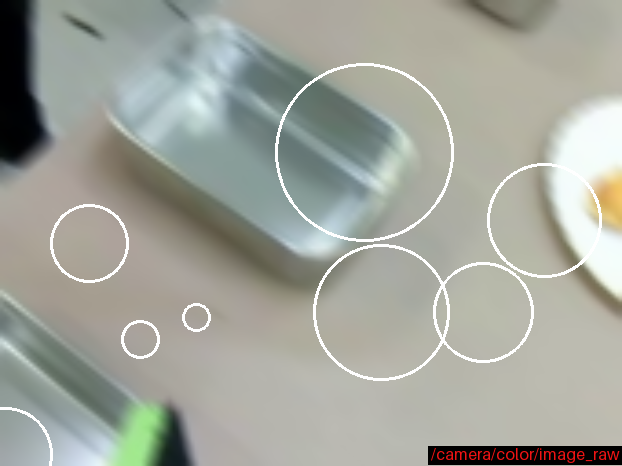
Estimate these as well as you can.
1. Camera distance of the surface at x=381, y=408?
20.3 inches.
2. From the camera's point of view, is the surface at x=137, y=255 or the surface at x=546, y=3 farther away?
The surface at x=546, y=3.
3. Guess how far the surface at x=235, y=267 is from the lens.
21.6 inches.
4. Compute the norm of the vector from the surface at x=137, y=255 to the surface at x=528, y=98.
13.9 inches.
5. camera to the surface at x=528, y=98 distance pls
27.0 inches.
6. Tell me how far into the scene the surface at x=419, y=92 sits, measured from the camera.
26.1 inches.
